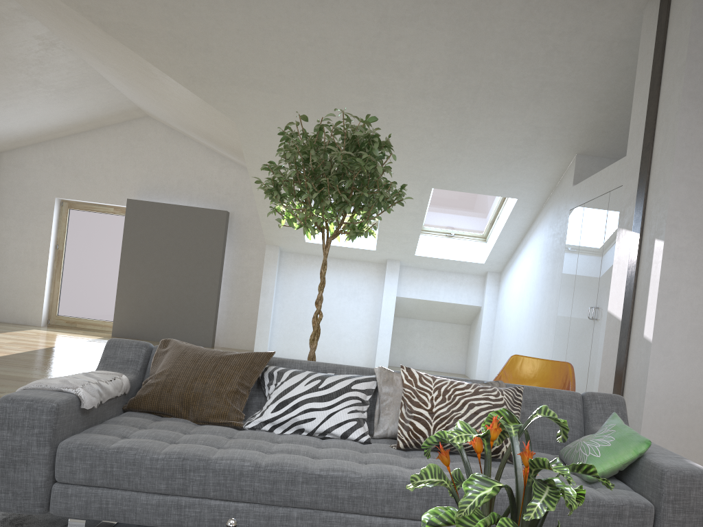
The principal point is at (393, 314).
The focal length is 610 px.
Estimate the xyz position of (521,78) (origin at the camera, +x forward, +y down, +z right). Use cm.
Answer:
(556, -215, 117)

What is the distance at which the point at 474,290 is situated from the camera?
9.55 meters

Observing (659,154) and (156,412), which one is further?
(659,154)

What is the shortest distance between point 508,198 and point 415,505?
21.0 feet

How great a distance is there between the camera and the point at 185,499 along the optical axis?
82.5 inches

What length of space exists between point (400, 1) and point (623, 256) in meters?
2.69

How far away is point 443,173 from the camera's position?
7.07m

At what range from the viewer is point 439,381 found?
2627mm

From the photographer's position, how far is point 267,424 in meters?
2.55

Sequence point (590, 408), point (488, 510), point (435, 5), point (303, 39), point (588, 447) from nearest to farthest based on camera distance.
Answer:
point (488, 510) → point (588, 447) → point (590, 408) → point (435, 5) → point (303, 39)

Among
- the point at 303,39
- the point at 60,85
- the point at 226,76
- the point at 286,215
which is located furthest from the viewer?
the point at 60,85

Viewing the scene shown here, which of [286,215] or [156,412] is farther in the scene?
[286,215]

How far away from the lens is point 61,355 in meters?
6.98

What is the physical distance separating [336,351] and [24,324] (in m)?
5.26

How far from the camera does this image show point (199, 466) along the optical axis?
6.83 feet

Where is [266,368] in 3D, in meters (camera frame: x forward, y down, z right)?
(2.86, 0.25, -0.60)

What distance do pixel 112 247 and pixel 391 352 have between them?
5057 millimetres

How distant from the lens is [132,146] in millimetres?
10124

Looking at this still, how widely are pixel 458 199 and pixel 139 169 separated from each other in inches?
216

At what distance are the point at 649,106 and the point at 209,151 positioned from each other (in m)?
7.70

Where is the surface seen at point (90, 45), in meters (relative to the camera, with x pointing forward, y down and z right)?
(6.55, -2.89, -3.25)

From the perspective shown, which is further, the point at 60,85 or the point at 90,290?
the point at 90,290

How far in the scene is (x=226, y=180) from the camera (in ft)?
33.5
